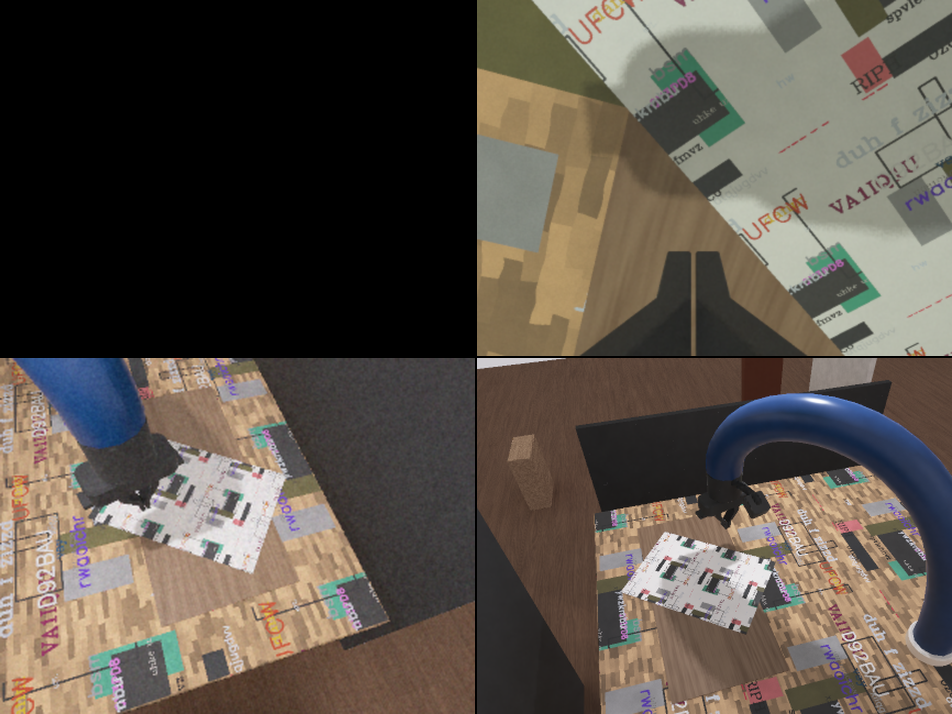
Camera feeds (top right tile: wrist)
What's the additional depth of the spot at pixel [794, 305] compared with the spot at pixel [650, 165]?

3.9 cm

How far from the camera would you say the spot at pixel [682, 14] is?

21.6 cm

checking depth order, the spot at pixel [878, 71] or the spot at pixel [860, 293] nearer the camera?

the spot at pixel [878, 71]

So how far away from us is the spot at pixel [924, 192] in this picture?

25.6 cm

How far from the camera would you say the spot at pixel [826, 54] is?

22.5 cm

